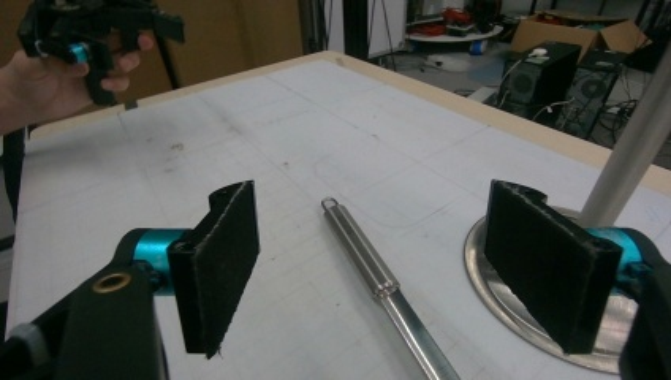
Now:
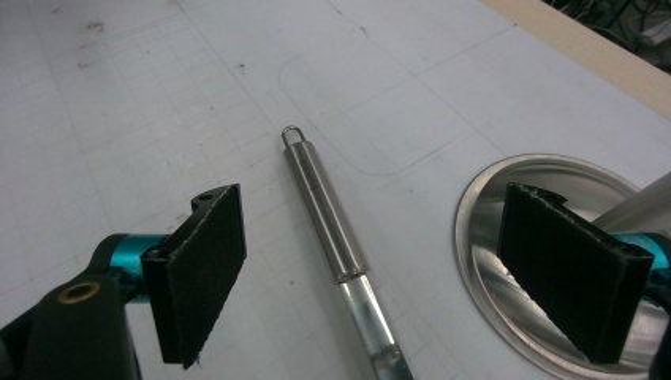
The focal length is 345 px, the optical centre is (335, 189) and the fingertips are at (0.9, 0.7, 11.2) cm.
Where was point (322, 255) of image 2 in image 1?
[360, 279]
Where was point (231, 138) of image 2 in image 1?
[282, 209]
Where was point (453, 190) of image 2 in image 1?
[459, 234]
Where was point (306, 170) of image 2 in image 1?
[341, 222]
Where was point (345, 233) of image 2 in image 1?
[377, 260]
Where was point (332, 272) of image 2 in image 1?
[370, 289]
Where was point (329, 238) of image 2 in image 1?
[365, 264]
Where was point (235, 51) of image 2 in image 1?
[280, 155]
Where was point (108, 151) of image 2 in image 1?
[188, 223]
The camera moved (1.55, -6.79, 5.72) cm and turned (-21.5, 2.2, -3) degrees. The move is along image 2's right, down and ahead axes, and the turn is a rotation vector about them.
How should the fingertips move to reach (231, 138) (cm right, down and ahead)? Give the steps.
In image 1: (282, 209)
Lens distortion: small
With the camera's turn undone = (282, 209) rotated by (21.5, -2.2, 3) degrees = (268, 72)
Disparity in y = 72 - 138 = -66 px
Pixels from centre = 72 - 189 = -117 px
Depth = (focal length * move down - pixels from centre * move ahead) / disparity = (345 * (-6.79) - (-117) * 5.72) / (-66) = (-2342.55 - (-669.24)) / (-66) = -1673.31 / (-66) = 25.4 cm
Right of the camera = (x - centre x) * depth / focal length = (231 - 335) * 25.4 / 345 = -7.7 cm
Down from the camera = (y - centre y) * depth / focal length = (138 - 189) * 25.4 / 345 = -3.8 cm
Offset = (right, down, depth) - fingertips = (-7.7, -3.8, 25.4) - (0.9, 0.7, 11.2) = (-8.6, -4.5, 14.2) cm
Between the fingers? no
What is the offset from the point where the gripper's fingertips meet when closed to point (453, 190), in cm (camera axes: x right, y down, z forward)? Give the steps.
In image 1: (459, 234)
Lens distortion: small
With the camera's turn undone = (459, 234) rotated by (21.5, -2.2, 3) degrees = (447, 109)
Disparity in y = 109 - 190 = -81 px
Pixels from centre = 109 - 189 = -80 px
Depth = (focal length * move down - pixels from centre * move ahead) / disparity = (345 * (-6.79) - (-80) * 5.72) / (-81) = (-2342.55 - (-457.6)) / (-81) = -1884.95 / (-81) = 23.3 cm
Right of the camera = (x - centre x) * depth / focal length = (453 - 335) * 23.3 / 345 = 8.0 cm
Down from the camera = (y - centre y) * depth / focal length = (190 - 189) * 23.3 / 345 = 0.1 cm
Offset = (right, down, depth) - fingertips = (8.0, 0.1, 23.3) - (0.9, 0.7, 11.2) = (7.1, -0.6, 12.1) cm
Between the fingers? no
